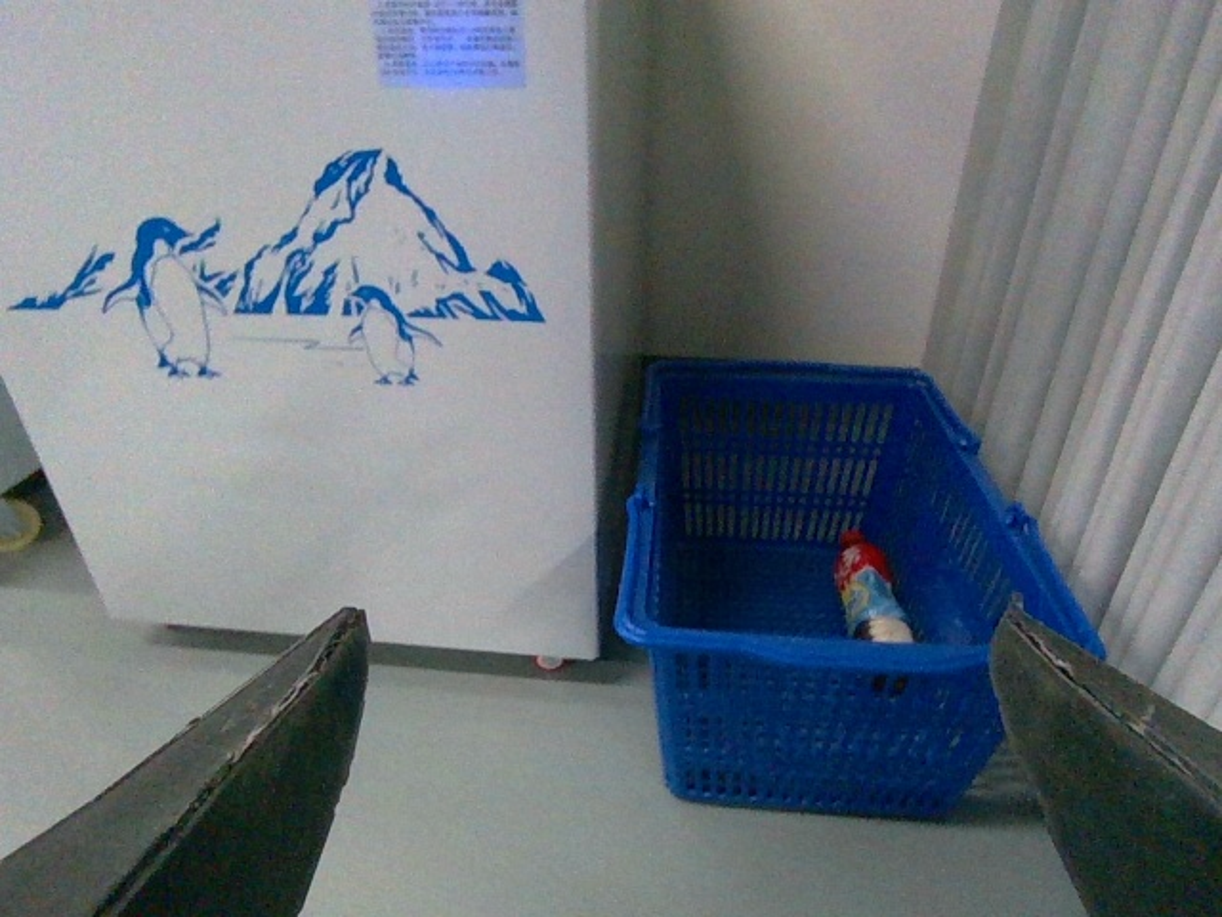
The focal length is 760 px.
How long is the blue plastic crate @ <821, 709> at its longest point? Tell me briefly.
close to 465 mm
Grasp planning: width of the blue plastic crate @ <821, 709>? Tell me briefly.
It's about 325 mm across.
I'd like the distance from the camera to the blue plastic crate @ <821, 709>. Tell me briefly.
Maybe 594 mm.
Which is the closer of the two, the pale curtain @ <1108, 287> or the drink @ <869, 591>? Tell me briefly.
The pale curtain.
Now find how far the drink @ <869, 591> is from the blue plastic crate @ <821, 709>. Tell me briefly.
Just about 238 mm.
